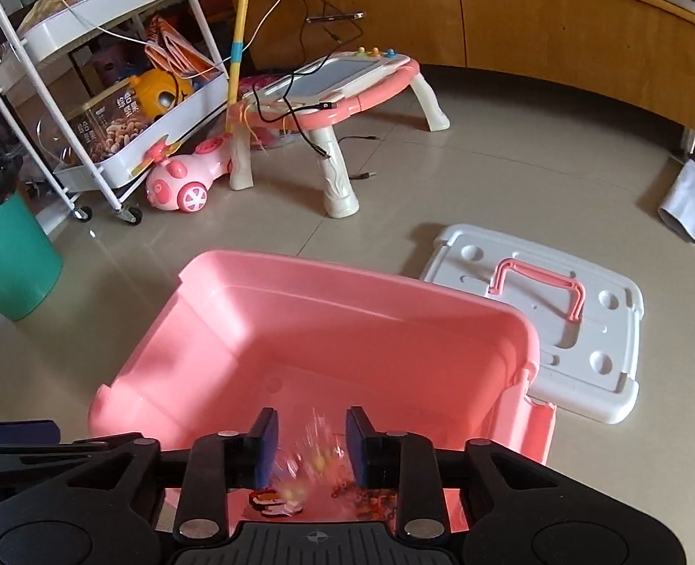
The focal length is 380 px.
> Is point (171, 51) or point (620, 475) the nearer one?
point (620, 475)
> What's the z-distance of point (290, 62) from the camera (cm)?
80.8
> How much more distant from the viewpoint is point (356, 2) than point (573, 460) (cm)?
34.6
